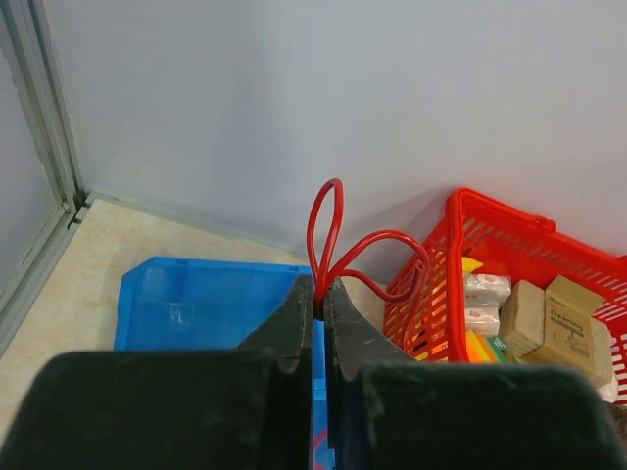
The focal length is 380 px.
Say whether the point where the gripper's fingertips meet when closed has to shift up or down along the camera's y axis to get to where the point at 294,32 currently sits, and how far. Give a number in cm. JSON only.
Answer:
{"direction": "up", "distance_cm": 20.4}

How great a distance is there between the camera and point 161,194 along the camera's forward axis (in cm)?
56.2

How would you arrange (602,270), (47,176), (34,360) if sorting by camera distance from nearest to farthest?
(34,360)
(47,176)
(602,270)

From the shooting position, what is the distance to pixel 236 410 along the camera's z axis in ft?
0.10

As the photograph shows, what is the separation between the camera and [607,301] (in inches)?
23.65

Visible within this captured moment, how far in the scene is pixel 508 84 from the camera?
363 mm

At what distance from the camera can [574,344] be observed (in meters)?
0.53

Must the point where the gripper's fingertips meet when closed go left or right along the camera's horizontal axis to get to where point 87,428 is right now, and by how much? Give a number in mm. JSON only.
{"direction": "left", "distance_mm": 19}

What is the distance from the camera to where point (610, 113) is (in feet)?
1.23

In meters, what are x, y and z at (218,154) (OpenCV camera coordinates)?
(-0.126, -0.103, 0.484)

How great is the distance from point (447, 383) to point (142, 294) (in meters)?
0.51

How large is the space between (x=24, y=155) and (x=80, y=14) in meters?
0.18

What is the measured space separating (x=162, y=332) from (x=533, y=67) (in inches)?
20.16

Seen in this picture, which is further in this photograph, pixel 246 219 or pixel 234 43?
pixel 246 219

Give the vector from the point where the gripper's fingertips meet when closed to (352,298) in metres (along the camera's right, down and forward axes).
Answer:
(0.054, 0.084, 0.481)

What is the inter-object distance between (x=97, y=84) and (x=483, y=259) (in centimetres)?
55.2

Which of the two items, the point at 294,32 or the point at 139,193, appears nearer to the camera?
the point at 294,32

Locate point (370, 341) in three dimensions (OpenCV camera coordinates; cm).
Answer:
(1.1, 2.3, 8.4)

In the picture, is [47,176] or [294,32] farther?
[47,176]

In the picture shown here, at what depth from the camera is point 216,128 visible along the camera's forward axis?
1.473ft

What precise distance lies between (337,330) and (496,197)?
0.46 metres

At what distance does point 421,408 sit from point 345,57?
0.38 meters

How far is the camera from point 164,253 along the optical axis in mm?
559

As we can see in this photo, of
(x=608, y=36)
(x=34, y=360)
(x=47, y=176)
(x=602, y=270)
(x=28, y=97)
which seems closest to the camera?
(x=608, y=36)

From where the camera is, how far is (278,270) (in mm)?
474

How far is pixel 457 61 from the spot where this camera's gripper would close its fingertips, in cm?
29.8

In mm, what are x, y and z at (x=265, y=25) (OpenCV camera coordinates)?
(-48, -190, 344)
